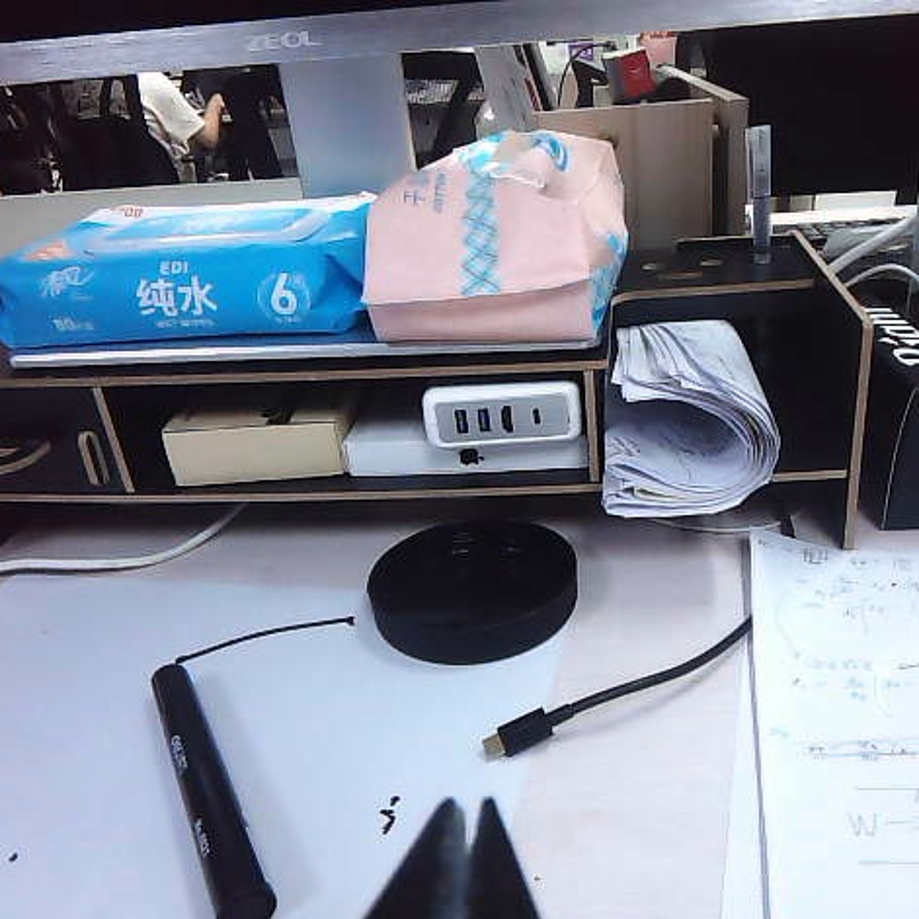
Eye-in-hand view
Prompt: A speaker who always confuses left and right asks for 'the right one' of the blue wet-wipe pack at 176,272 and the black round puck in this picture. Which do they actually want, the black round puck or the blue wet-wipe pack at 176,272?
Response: The blue wet-wipe pack.

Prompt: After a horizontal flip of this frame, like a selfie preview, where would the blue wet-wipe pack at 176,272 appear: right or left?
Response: Right.

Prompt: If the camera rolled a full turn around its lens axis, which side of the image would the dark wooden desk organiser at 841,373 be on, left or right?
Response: Right.

